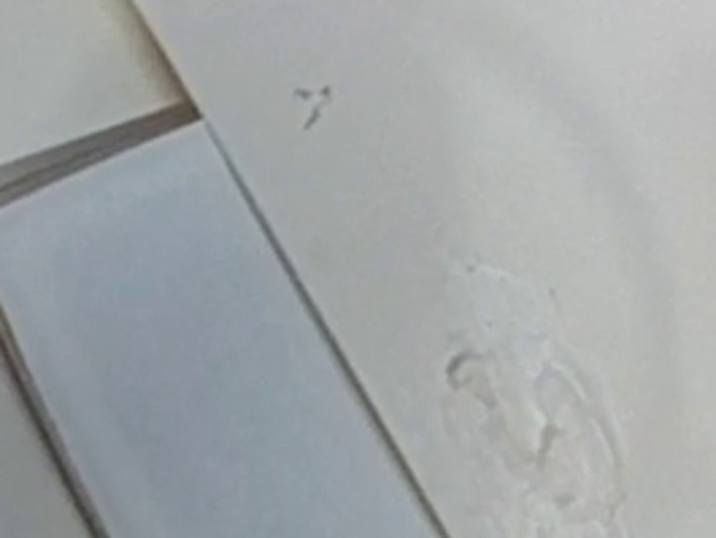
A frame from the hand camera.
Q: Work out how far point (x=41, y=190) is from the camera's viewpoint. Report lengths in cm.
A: ~8 cm
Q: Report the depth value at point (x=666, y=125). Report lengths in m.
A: ~0.13 m
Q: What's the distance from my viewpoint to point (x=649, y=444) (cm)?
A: ~12 cm
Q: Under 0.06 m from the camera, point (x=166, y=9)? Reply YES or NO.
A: NO
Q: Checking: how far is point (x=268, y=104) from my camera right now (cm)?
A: ~9 cm
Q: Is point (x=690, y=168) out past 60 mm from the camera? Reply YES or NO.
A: YES
